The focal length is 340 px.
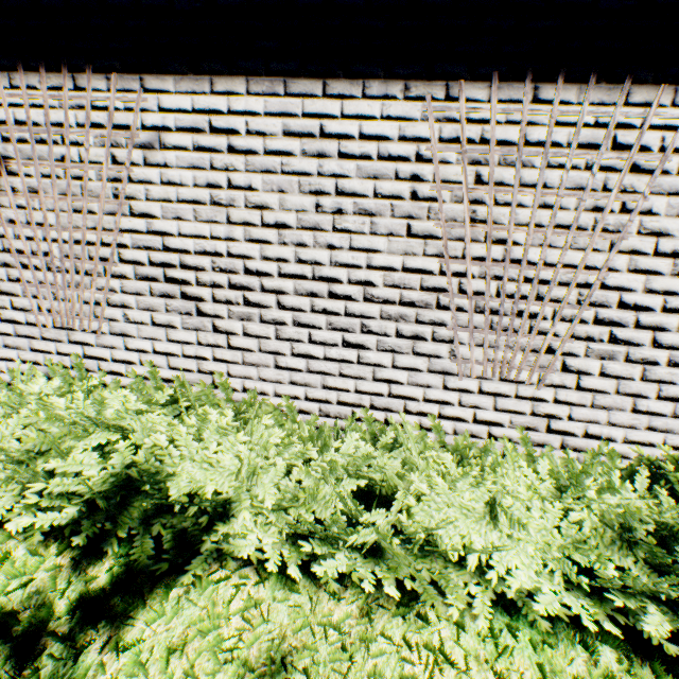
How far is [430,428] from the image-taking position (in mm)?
2580

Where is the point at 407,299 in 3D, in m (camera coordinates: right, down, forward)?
(0.48, -0.28, 2.39)

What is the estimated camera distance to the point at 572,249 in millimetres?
2186

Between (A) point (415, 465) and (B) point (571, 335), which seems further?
(B) point (571, 335)

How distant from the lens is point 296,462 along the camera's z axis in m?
2.08

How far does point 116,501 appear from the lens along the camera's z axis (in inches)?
78.1

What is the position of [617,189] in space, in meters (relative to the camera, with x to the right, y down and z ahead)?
(1.69, -0.91, 2.05)

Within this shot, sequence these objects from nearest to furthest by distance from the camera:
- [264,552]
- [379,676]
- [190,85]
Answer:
[379,676], [264,552], [190,85]

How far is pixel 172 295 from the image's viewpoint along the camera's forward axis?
2.63 m

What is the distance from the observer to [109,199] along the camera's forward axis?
2537 mm

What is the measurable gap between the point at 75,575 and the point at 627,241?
4044mm

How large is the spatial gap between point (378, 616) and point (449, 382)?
1528 millimetres

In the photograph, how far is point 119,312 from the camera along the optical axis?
273 centimetres

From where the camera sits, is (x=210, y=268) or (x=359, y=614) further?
(x=210, y=268)

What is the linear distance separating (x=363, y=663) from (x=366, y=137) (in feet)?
10.2

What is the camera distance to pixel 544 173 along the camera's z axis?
2115 mm

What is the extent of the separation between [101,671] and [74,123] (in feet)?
11.1

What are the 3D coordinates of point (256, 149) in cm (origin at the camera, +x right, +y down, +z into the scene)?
(-57, -130, 232)

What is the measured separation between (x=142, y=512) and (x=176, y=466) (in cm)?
36

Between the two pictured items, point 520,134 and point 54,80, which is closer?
point 520,134

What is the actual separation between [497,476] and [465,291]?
1.19m

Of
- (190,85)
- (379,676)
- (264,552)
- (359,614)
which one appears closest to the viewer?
(379,676)

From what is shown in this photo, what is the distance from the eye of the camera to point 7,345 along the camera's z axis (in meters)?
2.95
